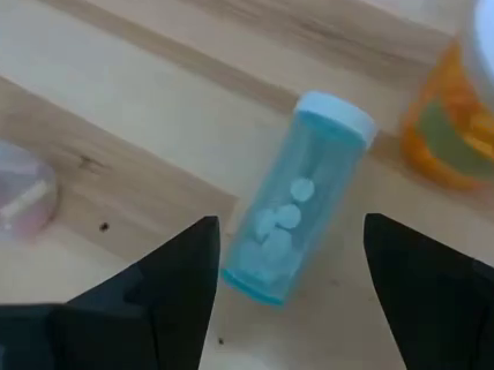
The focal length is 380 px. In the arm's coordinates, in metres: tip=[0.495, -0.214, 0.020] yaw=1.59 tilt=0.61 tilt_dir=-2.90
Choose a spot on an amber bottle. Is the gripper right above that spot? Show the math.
Amber bottle: pixel (483, 128)
Spot straight below the gripper: (290, 232)
Gap right in the image ≈ 0.042 m
Gap up in the image ≈ 0.017 m
Image right, in the arm's axes = (cos(yaw), sin(yaw)) = (cos(1.59), sin(1.59)) = (-0.019, 1.000)
Image up, in the arm's axes = (-sin(yaw), cos(yaw)) = (-1.000, -0.019)
Move = gap right · image right + gap up · image up = 0.042 · (-0.019, 1.000) + 0.017 · (-1.000, -0.019) = (-0.018, 0.042) m
New position = tip + move = (0.495, -0.214) + (-0.018, 0.042) = (0.477, -0.172) m
Length of the move = √((-0.018)² + 0.042²) = 0.046 m
Lined up (within 0.02 m)? 0.046 ≥ 0.02, so no
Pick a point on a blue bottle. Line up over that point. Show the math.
Blue bottle: pixel (289, 217)
Spot straight below the gripper: (290, 232)
Gap right in the image ≈ 0.000 m
Gap up in the image ≈ 0.004 m
Image right, in the arm's axes = (cos(yaw), sin(yaw)) = (cos(1.59), sin(1.59)) = (-0.019, 1.000)
Image up, in the arm's axes = (-sin(yaw), cos(yaw)) = (-1.000, -0.019)
Move = gap right · image right + gap up · image up = 0.000 · (-0.019, 1.000) + 0.004 · (-1.000, -0.019) = (-0.004, 0.000) m
New position = tip + move = (0.495, -0.214) + (-0.004, 0.000) = (0.491, -0.214) m
Length of the move = √((-0.004)² + 0.000²) = 0.004 m
Lined up before the move (within 0.02 m)? 0.004 < 0.02, so yes
